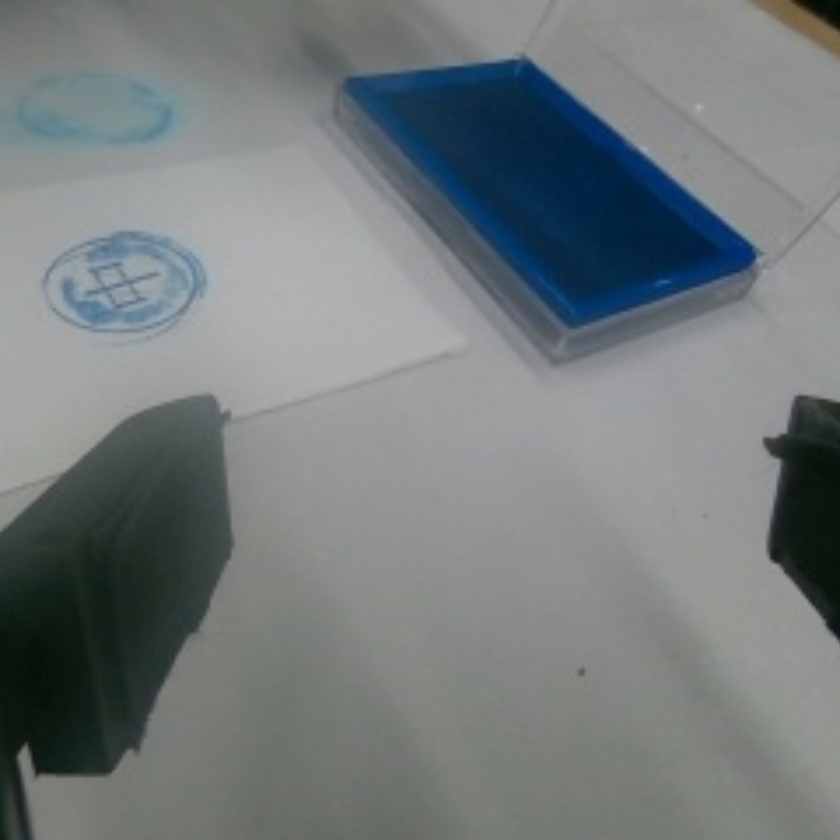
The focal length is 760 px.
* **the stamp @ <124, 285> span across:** 4.1 centimeters.
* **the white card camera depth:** 19.2 centimeters.
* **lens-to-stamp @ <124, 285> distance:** 20.6 centimeters.
